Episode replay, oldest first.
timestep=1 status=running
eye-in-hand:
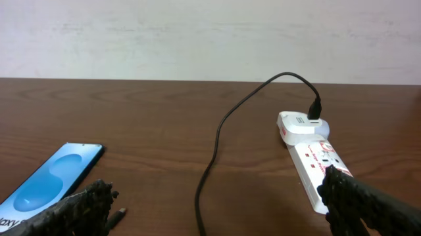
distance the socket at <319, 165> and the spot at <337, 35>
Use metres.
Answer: 0.401
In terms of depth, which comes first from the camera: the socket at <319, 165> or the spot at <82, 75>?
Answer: socket at <319, 165>
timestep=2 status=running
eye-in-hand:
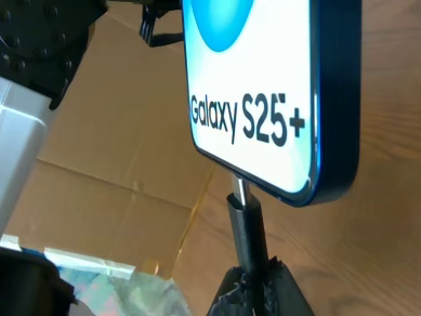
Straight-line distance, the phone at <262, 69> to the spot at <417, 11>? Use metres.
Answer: 0.595
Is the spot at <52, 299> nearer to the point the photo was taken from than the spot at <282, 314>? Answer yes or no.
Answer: no
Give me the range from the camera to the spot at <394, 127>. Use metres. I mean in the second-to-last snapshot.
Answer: 0.425
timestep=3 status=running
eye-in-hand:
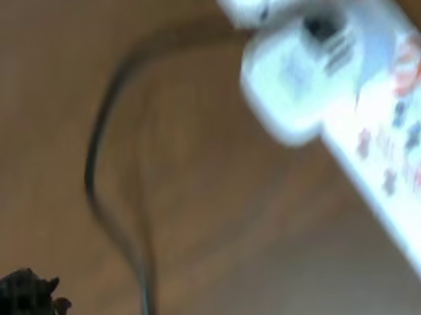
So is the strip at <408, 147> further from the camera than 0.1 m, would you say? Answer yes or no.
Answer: yes
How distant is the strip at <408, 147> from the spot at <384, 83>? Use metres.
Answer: 0.034
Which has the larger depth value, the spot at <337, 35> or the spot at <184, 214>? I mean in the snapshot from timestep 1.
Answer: spot at <337, 35>
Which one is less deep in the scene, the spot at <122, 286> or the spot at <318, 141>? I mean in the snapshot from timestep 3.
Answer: spot at <318, 141>
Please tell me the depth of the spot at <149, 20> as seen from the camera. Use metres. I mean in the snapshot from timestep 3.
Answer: 0.320
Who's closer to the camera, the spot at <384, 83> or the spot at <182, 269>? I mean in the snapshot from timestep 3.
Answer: spot at <384, 83>
